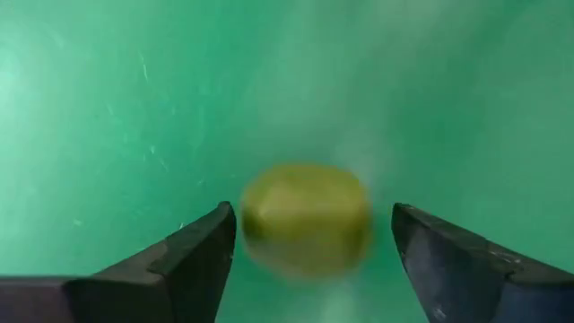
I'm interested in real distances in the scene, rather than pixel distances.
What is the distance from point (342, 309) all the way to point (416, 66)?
118 mm

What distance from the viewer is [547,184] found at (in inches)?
5.32

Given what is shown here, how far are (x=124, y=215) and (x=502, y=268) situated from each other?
0.457 feet

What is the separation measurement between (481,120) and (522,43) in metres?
0.045

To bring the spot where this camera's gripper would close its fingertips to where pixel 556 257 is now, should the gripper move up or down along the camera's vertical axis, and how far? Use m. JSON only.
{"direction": "down", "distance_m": 0.023}

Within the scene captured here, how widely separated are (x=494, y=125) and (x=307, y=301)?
12.0 cm

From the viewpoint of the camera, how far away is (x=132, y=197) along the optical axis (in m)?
0.132

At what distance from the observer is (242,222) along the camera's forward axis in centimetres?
12.6

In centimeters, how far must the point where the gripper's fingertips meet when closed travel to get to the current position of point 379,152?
4.8

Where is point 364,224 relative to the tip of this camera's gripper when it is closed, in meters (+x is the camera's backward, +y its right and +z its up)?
(-0.019, 0.023, -0.007)

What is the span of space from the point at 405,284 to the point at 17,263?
0.174m

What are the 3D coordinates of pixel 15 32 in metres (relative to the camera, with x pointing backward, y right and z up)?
(-0.139, -0.132, 0.064)

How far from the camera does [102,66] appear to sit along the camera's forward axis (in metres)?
0.139

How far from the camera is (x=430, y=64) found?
0.140m

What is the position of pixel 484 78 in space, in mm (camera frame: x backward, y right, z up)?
(-139, 94, 42)

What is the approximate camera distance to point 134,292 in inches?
1.87

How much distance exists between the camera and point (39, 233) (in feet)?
0.428

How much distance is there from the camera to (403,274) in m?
0.129

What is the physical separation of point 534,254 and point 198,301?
147 mm

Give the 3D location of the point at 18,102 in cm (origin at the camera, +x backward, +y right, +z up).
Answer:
(-13.6, -12.9, 3.0)

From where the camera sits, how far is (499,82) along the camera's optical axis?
0.456ft

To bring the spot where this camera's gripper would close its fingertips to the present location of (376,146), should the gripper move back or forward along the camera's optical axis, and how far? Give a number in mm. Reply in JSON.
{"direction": "forward", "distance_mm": 26}
